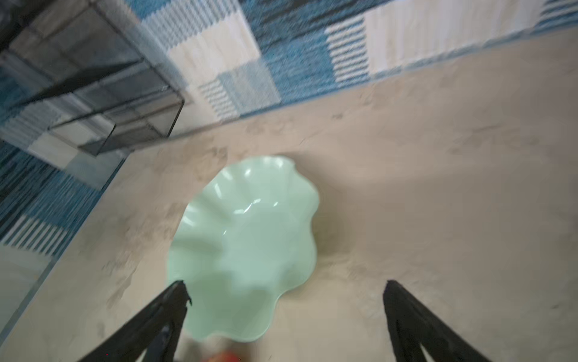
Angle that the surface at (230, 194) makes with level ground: 53°
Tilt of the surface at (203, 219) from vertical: 36°
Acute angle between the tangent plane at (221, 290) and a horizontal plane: 48°
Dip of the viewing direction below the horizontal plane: 49°
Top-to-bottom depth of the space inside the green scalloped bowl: 2.3 inches
